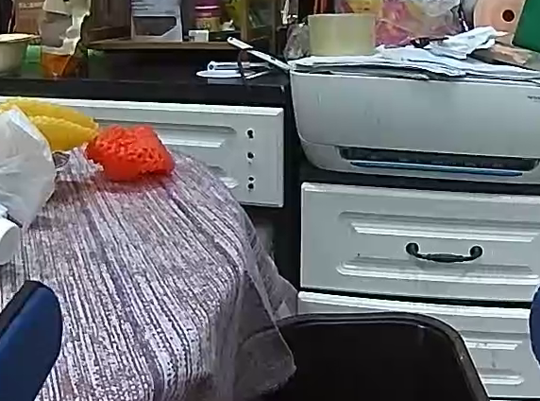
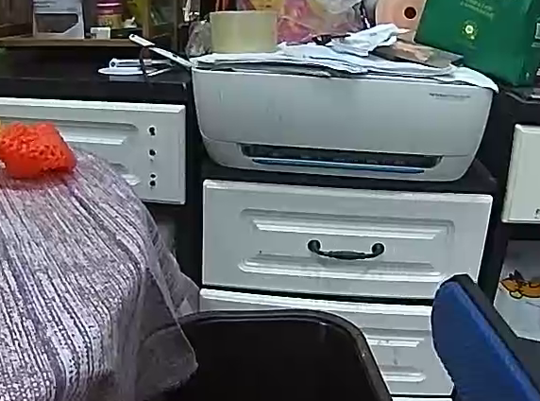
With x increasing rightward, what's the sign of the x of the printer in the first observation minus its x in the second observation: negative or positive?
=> positive
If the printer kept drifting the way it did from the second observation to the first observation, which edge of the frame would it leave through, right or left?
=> right
